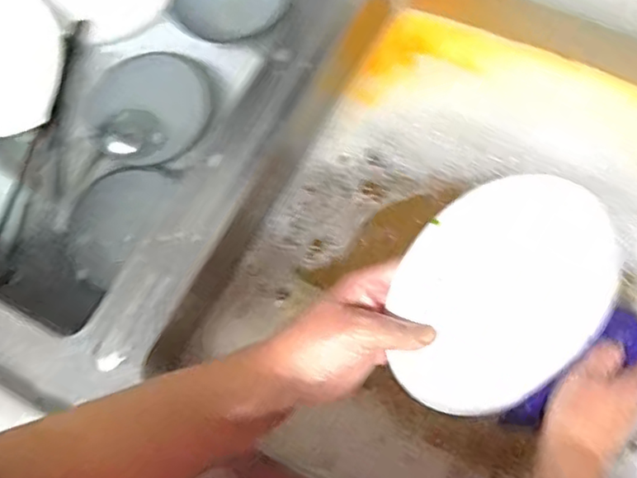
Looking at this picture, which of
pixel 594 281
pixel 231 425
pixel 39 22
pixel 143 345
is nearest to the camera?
pixel 231 425

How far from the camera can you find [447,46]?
666mm

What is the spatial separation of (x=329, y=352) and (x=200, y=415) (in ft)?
0.296

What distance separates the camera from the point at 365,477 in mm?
546

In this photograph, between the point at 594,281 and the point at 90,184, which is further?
the point at 90,184

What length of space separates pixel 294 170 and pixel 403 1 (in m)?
0.224

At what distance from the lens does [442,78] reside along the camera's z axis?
66.6 cm

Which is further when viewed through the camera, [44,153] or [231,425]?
[44,153]

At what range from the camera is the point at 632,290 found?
54.9cm

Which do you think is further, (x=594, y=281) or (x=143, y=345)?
(x=143, y=345)

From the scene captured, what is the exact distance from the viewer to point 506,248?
16.71 inches

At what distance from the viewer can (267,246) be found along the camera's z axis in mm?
645

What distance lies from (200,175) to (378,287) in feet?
0.822

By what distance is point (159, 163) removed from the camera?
26.46 inches

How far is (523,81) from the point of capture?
2.144ft

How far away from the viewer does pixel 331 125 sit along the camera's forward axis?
66.8cm

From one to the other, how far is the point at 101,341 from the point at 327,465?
227mm

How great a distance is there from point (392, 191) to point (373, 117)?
0.284 ft

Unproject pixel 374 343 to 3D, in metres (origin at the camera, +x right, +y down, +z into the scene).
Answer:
(0.038, 0.070, 0.398)

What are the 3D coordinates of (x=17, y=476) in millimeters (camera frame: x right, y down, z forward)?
(-166, 133, 364)

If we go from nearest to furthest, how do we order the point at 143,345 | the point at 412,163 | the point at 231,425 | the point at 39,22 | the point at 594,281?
1. the point at 231,425
2. the point at 594,281
3. the point at 143,345
4. the point at 412,163
5. the point at 39,22

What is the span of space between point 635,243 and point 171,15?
22.58 inches

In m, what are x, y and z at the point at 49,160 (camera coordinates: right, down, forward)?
(-0.285, -0.085, 0.687)
